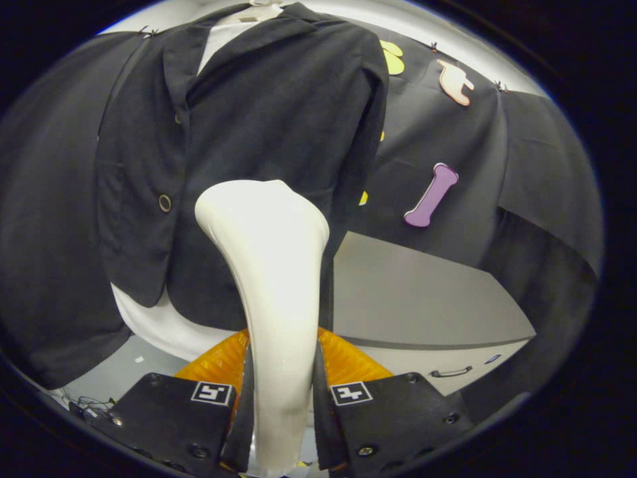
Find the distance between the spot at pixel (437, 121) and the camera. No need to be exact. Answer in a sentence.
The camera is 576 mm from the spot at pixel (437, 121).
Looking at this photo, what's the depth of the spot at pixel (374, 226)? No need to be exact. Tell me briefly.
Around 788 mm.
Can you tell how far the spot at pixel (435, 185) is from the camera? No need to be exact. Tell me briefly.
708 mm or so.
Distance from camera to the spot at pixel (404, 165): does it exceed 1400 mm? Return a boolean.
False
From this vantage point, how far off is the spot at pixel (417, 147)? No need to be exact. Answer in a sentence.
I'd say 637 mm.
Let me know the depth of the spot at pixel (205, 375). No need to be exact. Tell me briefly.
Roughly 66 mm.
